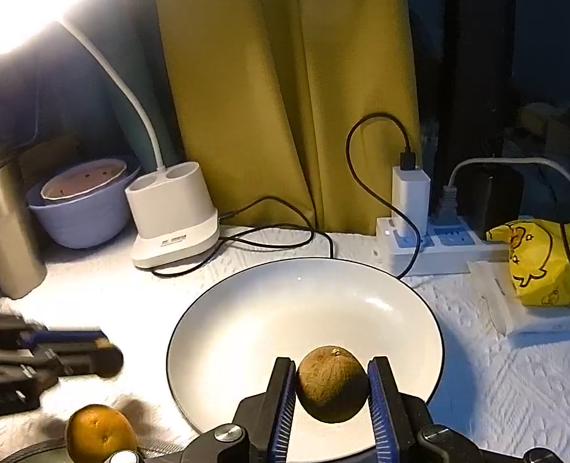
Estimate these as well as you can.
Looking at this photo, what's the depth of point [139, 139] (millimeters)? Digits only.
377
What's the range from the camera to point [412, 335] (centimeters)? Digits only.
21.8
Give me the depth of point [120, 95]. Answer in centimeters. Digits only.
34.1
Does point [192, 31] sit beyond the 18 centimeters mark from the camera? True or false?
true
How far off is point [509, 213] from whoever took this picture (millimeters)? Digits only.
275
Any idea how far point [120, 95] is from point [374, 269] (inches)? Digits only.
12.7
